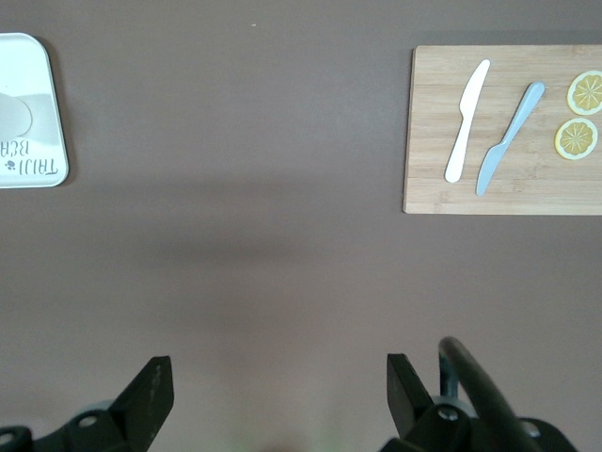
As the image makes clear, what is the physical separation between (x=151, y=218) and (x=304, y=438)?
48.1 centimetres

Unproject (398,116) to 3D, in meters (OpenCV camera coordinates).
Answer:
(0.140, -0.164, 0.536)

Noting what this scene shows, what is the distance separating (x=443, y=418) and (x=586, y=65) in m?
0.60

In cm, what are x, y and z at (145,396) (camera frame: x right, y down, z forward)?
(-5.4, 5.8, 12.4)

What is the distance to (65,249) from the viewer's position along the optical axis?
599mm

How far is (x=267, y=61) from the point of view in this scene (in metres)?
0.53

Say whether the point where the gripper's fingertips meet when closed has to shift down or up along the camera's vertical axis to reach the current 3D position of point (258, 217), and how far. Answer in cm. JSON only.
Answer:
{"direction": "up", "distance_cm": 7.5}

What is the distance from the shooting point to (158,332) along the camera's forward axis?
24.75 inches

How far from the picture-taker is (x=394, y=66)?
0.52 meters

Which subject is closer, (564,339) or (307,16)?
(307,16)

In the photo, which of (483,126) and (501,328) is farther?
(501,328)

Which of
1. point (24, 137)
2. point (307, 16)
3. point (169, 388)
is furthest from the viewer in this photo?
point (24, 137)

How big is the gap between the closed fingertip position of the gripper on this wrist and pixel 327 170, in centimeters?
42.3

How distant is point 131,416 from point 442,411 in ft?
0.31

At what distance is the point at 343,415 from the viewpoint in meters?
0.66

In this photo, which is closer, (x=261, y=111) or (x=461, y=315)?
(x=261, y=111)

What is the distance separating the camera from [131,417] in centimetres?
11.4

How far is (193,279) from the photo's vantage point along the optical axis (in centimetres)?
60.4

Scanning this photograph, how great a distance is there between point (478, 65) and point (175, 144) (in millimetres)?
455

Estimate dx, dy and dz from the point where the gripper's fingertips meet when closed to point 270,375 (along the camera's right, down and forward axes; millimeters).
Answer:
(-47, 201, 477)

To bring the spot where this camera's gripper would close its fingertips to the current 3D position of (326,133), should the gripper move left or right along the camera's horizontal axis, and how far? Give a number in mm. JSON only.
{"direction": "right", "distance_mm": 46}

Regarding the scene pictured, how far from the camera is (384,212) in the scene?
0.57m

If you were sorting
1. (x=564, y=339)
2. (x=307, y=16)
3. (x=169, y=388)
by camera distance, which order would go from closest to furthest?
(x=169, y=388) < (x=307, y=16) < (x=564, y=339)

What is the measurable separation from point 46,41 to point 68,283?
0.38 m

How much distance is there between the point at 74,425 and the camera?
0.333 feet

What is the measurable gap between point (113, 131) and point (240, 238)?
0.25m

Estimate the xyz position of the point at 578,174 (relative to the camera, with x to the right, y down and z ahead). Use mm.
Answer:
(412, -79, 538)
